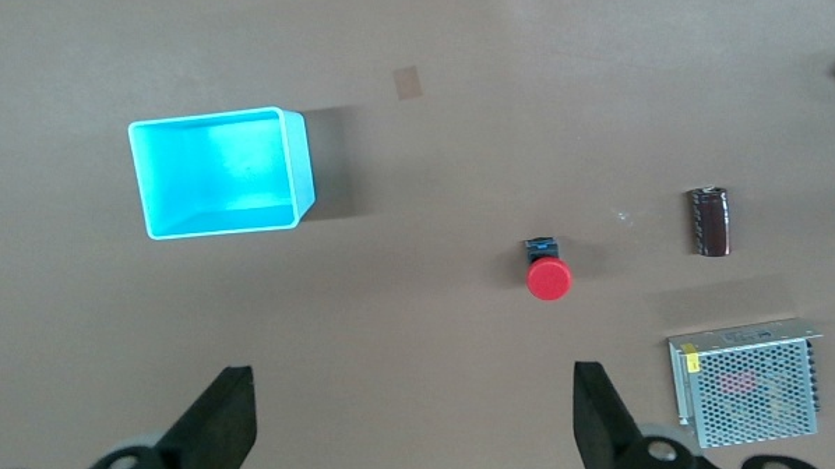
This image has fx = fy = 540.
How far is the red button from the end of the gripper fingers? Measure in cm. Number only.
31.5
